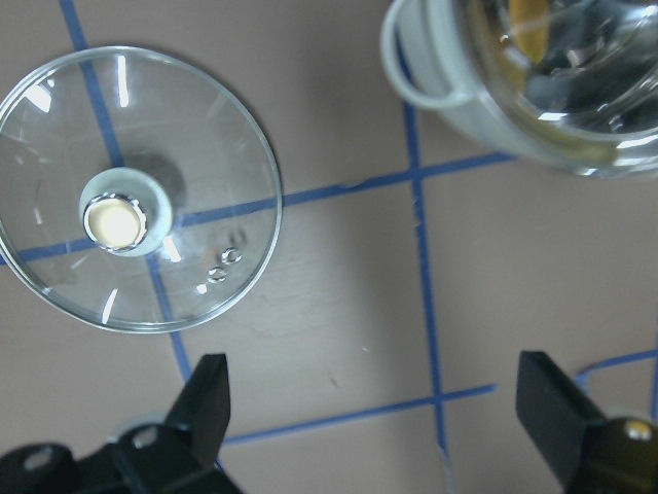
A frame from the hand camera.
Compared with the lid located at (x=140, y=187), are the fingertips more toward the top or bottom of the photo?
The fingertips are nearer the bottom of the photo than the lid located at (x=140, y=187).
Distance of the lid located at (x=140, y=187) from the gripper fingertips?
Around 25.8 cm to the lid located at (x=140, y=187).
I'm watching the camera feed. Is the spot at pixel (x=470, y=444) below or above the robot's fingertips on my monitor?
In the photo, the spot at pixel (x=470, y=444) is below the robot's fingertips.
